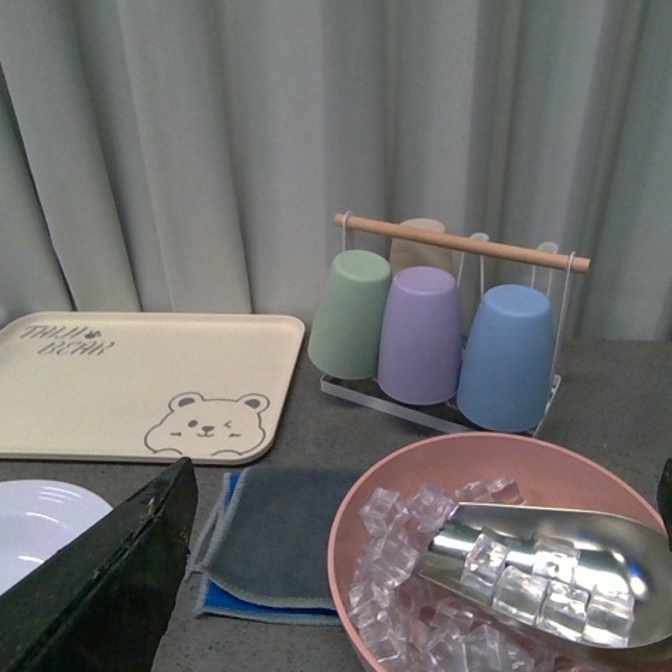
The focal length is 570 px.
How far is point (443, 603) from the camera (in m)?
0.332
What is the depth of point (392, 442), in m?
0.541
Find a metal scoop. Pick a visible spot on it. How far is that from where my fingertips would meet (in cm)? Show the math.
Where the fingertips would meet: at (414, 473), depth ≈ 10.0 cm
Metal scoop: at (626, 552), depth ≈ 30.7 cm
Forward = object depth − fingertip depth = 30.7 − 10.0 = 20.7 cm
Right of the fingertips ≈ 13.3 cm
Down from the fingertips ≈ 9.1 cm
Total distance = √(forward² + right² + down²) = √(20.7² + 13.3² + 9.1²) = 26.2 cm
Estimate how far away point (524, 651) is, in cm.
29.4
